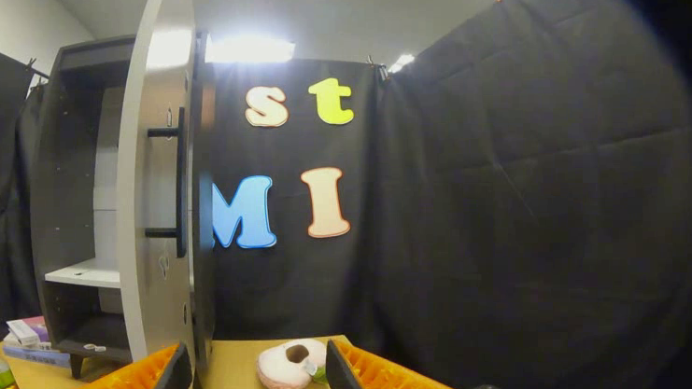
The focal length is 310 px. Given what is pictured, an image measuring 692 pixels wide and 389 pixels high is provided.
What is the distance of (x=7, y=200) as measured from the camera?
60.0 cm

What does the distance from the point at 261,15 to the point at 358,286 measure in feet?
8.165

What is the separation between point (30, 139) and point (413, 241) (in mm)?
1644

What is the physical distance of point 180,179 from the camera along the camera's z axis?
0.204 metres

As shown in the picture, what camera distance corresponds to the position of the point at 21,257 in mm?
584

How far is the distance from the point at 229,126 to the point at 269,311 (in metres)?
0.839

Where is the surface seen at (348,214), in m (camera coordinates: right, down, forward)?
(0.012, 0.085, 1.148)

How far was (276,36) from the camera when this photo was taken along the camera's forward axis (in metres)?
2.455

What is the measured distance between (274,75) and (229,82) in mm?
208

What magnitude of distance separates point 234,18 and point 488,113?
233.1 cm

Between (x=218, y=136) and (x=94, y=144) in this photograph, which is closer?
(x=94, y=144)

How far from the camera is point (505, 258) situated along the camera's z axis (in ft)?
2.361

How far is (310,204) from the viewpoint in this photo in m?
1.118

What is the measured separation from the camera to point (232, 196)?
1.034 m

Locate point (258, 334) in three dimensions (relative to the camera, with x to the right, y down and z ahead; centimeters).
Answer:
(-30.4, 61.0, 98.5)

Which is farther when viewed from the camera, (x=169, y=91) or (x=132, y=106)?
(x=169, y=91)

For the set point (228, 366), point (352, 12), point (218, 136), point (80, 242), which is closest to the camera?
point (80, 242)

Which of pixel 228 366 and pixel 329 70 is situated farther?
pixel 329 70

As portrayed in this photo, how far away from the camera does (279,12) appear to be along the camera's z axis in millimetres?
2094

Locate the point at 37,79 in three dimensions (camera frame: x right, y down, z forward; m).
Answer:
(-1.417, -0.721, 0.755)

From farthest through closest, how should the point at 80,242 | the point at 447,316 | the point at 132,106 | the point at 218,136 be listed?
the point at 218,136 > the point at 447,316 > the point at 80,242 > the point at 132,106

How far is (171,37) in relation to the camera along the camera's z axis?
0.255 meters

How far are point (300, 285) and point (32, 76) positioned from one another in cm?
172.1
